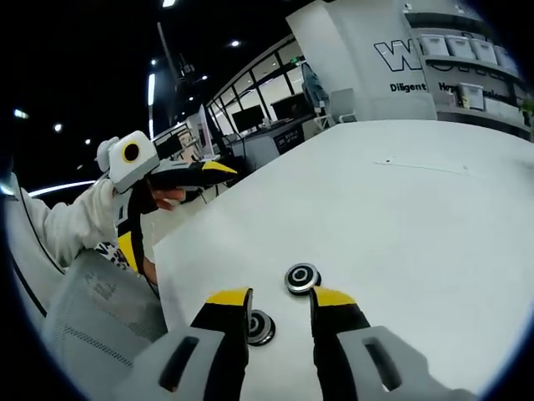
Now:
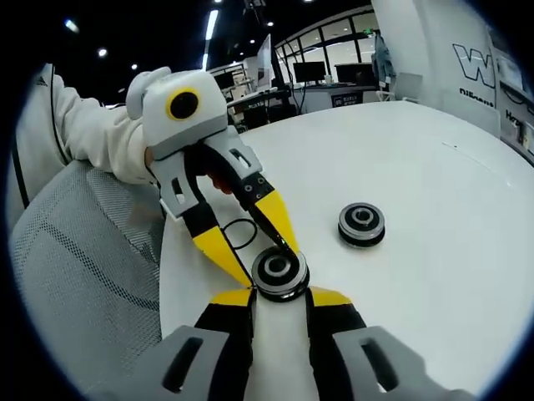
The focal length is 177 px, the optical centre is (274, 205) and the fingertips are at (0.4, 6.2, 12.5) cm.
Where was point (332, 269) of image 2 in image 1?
[288, 316]
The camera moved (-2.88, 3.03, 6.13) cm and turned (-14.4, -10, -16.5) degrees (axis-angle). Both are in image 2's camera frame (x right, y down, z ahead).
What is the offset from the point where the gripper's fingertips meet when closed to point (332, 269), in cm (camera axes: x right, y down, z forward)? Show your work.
Match in image 1: (288, 316)
Lens distortion: too large to triangulate
Depth ≈ 13.1 cm
Right of the camera ≈ 4.6 cm
Down from the camera ≈ 5.1 cm
Offset = (right, down, depth) − fingertips = (4.6, 5.1, 13.1) − (0.4, 6.2, 12.5) = (4.2, -1.1, 0.6) cm
Between the fingers? maybe
